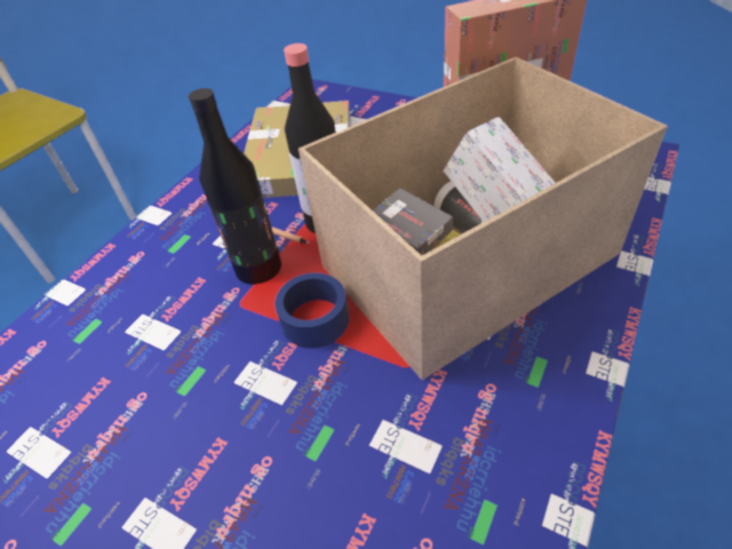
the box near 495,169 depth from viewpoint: 698 mm
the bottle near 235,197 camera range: 705 mm
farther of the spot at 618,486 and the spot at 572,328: the spot at 618,486
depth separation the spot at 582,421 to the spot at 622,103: 1738 mm
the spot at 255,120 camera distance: 1093 mm
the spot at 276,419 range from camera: 666 mm
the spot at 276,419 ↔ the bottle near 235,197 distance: 295 mm
